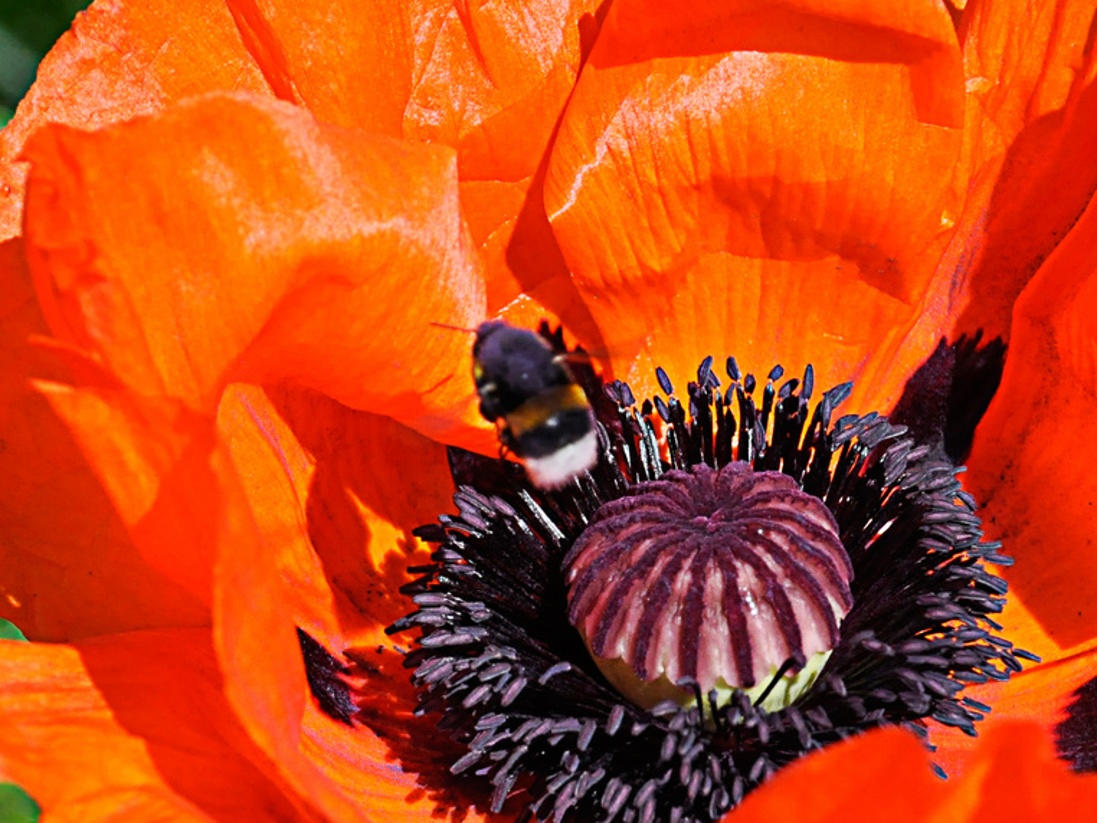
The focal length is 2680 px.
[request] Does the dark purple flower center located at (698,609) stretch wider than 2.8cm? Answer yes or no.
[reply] yes
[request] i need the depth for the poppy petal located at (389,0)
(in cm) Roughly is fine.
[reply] 20cm
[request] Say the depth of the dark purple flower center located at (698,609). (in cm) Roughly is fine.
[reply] 20cm
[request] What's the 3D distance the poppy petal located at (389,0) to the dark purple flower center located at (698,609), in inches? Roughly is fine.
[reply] 2in
